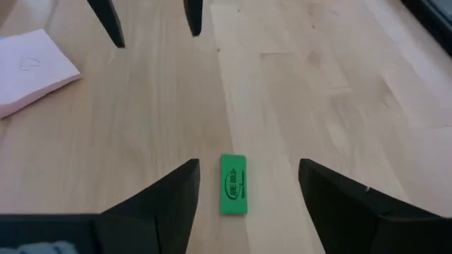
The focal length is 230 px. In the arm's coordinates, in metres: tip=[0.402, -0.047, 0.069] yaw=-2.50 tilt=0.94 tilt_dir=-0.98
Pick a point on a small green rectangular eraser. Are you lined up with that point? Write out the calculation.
Small green rectangular eraser: pixel (234, 201)
Going straight down, the gripper lands at: (235, 205)
Gap right in the picture ≈ 0.000 m
Gap up in the picture ≈ 0.003 m
Picture right, in the arm's axes = (cos(yaw), sin(yaw)) = (cos(-2.50), sin(-2.50)) = (-0.801, -0.598)
Picture up, in the arm's axes = (-sin(yaw), cos(yaw)) = (0.598, -0.801)
Move = gap right * picture right + gap up * picture up = 0.000 * (-0.801, -0.598) + 0.003 * (0.598, -0.801) = (0.002, -0.002) m
New position = tip + move = (0.402, -0.047) + (0.002, -0.002) = (0.404, -0.049) m
Length of the move = sqrt(0.002^2 + (-0.002)^2) = 0.003 m
Lined up (within 0.02 m)? 0.003 < 0.02, so yes
